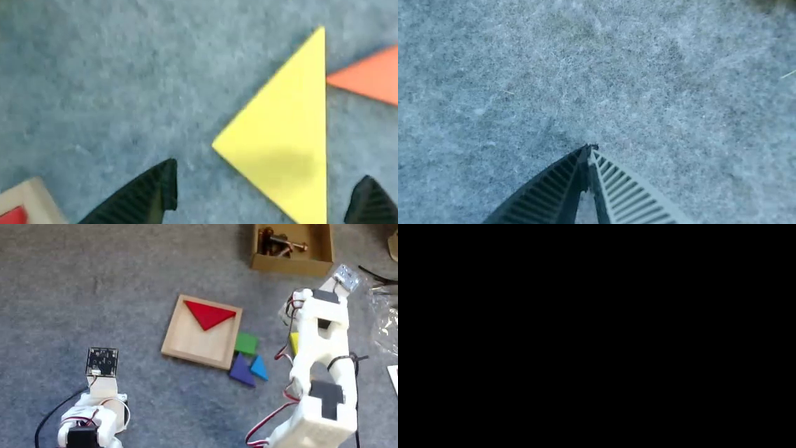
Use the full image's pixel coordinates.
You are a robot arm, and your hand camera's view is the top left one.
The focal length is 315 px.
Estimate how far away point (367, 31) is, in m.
0.134
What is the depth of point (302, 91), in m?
0.133
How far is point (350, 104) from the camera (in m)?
0.139
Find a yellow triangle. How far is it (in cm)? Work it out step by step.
Pixel: (283, 145)
Endpoints: (216, 137), (326, 135)
Size in pixels = √((326 - 216)² + (137 - 135)²) = 110 px
Physical size ≈ 4.8 cm
Depth = focal length × physical size / size in pixels = 315 × 4.8 / 110 = 13.7 cm
